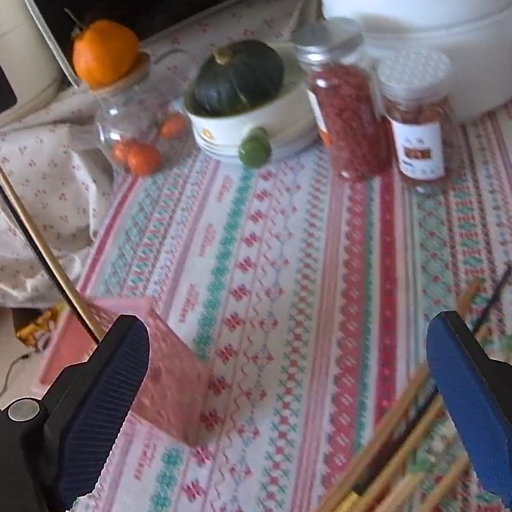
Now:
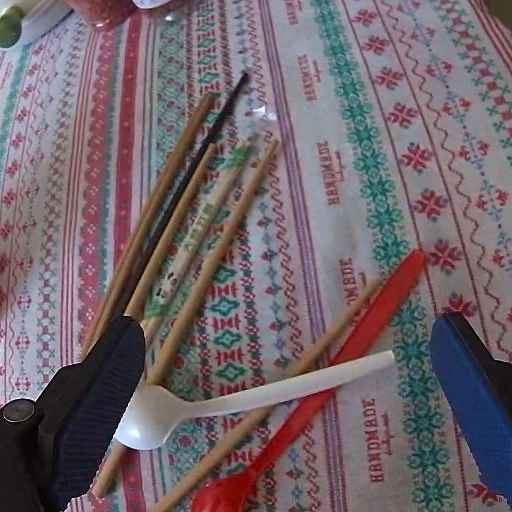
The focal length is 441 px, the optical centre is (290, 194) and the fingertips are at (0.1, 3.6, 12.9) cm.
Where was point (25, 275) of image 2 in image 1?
[253, 406]
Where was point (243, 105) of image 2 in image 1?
[508, 294]
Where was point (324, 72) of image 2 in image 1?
out of view
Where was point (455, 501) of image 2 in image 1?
out of view
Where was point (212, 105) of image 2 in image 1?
[479, 289]
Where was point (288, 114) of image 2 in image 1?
out of view
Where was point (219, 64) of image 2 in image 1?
[482, 251]
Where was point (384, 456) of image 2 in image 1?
out of view
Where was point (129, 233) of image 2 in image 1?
[394, 394]
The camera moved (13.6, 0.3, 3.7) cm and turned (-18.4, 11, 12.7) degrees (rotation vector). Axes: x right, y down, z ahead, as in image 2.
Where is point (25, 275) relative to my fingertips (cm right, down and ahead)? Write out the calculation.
In image 1: (253, 406)
Lens distortion: too large to triangulate
Depth by eye ~ 28.3 cm
Right of the camera ~ -19.8 cm
Down from the camera ~ 6.0 cm
Offset = (right, down, depth) - fingertips = (-19.8, 6.0, 28.3) - (0.1, 3.6, 12.9) = (-19.9, 2.4, 15.4) cm
Would closing now pinch that exact spot? no
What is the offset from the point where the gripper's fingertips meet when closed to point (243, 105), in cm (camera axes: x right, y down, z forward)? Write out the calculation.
In image 1: (508, 294)
Lens distortion: too large to triangulate
Depth by eye ~ 28.6 cm
Right of the camera = (x - centre x) * depth / focal length = (243 - 290) * 28.6 / 441 = -3.0 cm
Down from the camera = (y - centre y) * depth / focal length = (105 - 194) * 28.6 / 441 = -5.8 cm
Offset = (right, down, depth) - fingertips = (-3.0, -5.8, 28.6) - (0.1, 3.6, 12.9) = (-3.1, -9.4, 15.7) cm
Would closing now pinch that exact spot? no
